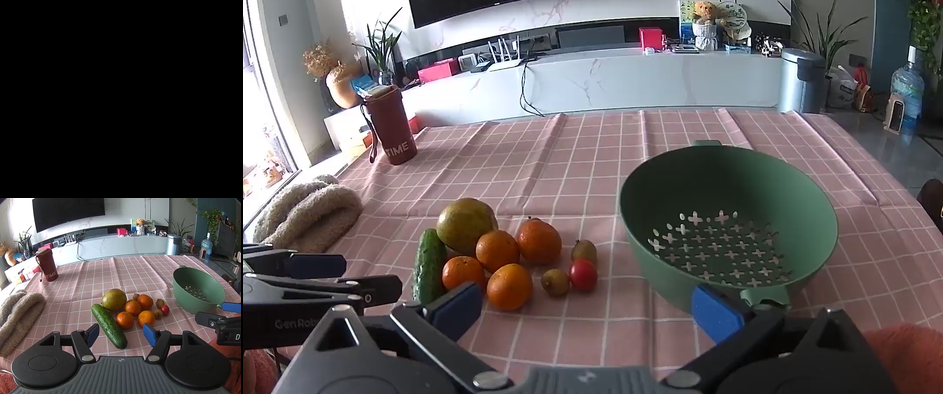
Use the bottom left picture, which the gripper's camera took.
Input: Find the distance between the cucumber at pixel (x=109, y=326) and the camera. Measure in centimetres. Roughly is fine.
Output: ~25 centimetres
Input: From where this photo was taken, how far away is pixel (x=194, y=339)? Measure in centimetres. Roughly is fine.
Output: ~7 centimetres
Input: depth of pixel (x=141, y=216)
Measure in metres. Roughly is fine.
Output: ~1.53 metres
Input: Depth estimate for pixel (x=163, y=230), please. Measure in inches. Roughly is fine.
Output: ~69 inches
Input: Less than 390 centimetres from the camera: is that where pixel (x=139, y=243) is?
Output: yes
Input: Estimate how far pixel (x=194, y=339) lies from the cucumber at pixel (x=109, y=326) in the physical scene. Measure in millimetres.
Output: ~195 millimetres
